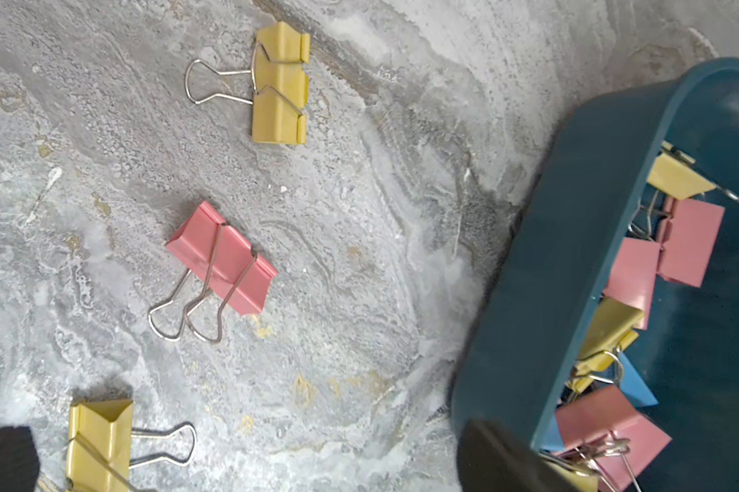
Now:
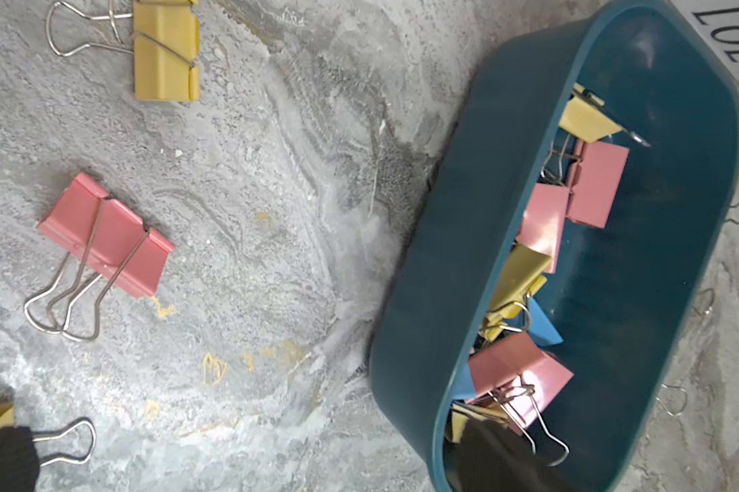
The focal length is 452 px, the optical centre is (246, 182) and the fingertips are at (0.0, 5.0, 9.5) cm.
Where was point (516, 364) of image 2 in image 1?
[606, 421]
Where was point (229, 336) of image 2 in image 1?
[319, 361]
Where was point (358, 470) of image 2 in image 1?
out of view
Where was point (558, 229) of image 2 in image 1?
[649, 285]
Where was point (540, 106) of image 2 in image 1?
[625, 160]
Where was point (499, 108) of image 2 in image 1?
[583, 162]
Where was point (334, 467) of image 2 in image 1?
out of view
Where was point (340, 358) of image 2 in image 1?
[422, 396]
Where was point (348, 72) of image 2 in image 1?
[435, 124]
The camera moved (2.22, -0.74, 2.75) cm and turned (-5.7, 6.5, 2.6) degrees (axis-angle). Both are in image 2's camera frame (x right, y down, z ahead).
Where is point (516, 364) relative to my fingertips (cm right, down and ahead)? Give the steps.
Same point in image 1: (606, 421)
Lens distortion: small, but non-square pixels can throw off triangulation
Depth by eye: about 25.8 cm
Right of the camera: about 15.4 cm
Down from the camera: about 9.7 cm
From the fingertips = (right, down, depth) - fingertips = (15.4, 9.7, 25.8) - (0.0, 5.0, 9.5) = (15.4, 4.7, 16.3) cm
Between the fingers? no
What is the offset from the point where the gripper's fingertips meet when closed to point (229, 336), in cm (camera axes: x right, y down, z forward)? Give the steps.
Same point in image 1: (319, 361)
Lens distortion: small
Without the rotation = (319, 361) rotated by (5.7, -6.5, -2.6) degrees = (272, 307)
Parallax in x = 272 - 229 = 43 px
Pixels from centre = 272 - 246 = 26 px
Depth = (focal length * move right - pixels from centre * move ahead) / parallax = (452 * 2.22 - 26 * 2.75) / 43 = (1003.44 - 71.5) / 43 = 931.94 / 43 = 21.7 cm
Right of the camera: about -0.8 cm
Down from the camera: about 6.9 cm
From the fingertips = (right, down, depth) - fingertips = (-0.8, 6.9, 21.7) - (0.0, 5.0, 9.5) = (-0.8, 1.9, 12.2) cm
Between the fingers? no
